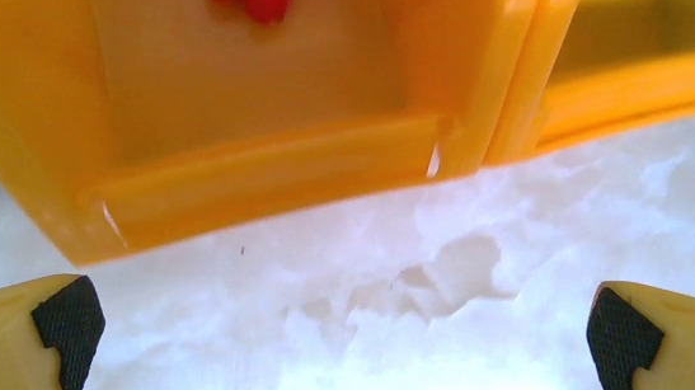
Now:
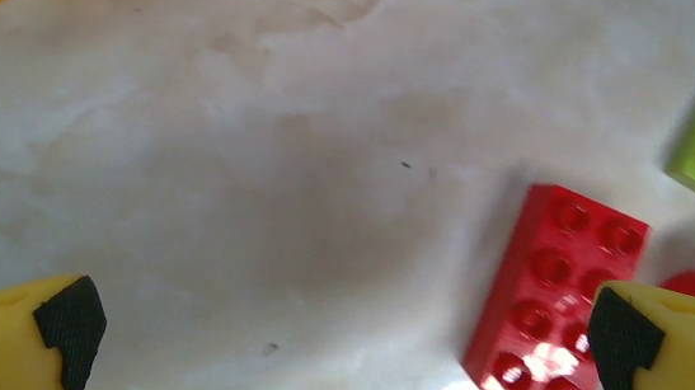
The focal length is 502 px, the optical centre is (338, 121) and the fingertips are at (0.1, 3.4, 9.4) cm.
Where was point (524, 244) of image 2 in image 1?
out of view
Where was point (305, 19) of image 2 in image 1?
[397, 304]
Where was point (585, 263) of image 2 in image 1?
out of view
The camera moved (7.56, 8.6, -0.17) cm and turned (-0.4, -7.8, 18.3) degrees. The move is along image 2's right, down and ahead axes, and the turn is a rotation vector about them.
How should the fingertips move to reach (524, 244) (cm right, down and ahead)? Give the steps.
In image 1: out of view, so can't triangulate
Depth ≈ 15.3 cm
Right of the camera = (x - centre x) × depth / focal length = (524 - 338) × 15.3 / 502 = 5.7 cm
Down from the camera = (y - centre y) × depth / focal length = (244 - 121) × 15.3 / 502 = 3.7 cm
From the fingertips = (right, down, depth) - fingertips = (5.7, 3.7, 15.3) - (0.1, 3.4, 9.4) = (5.6, 0.3, 5.9) cm
If I closed now, would that point be between the fingertips? no
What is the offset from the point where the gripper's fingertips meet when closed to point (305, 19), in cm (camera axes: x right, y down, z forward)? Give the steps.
In image 1: (397, 304)
Lens distortion: small
With the camera's turn undone = (397, 304) rotated by (0.4, 7.8, -18.3) degrees = (523, 266)
Shift in y = 266 - 19 = 247 px
Pixels from centre = 266 - 121 = 145 px
Depth = (focal length × move down - pixels from centre × move ahead) / shift = (502 × 8.6 - 145 × (-0.17)) / 247 = (4317.2 - (-24.65)) / 247 = 4341.85 / 247 = 17.6 cm
Right of the camera = (x - centre x) × depth / focal length = (305 - 338) × 17.6 / 502 = -1.2 cm
Down from the camera = (y - centre y) × depth / focal length = (19 - 121) × 17.6 / 502 = -3.6 cm
From the fingertips = (right, down, depth) - fingertips = (-1.2, -3.6, 17.6) - (0.1, 3.4, 9.4) = (-1.3, -7.0, 8.2) cm
If I closed now, would that point be between the fingertips? no
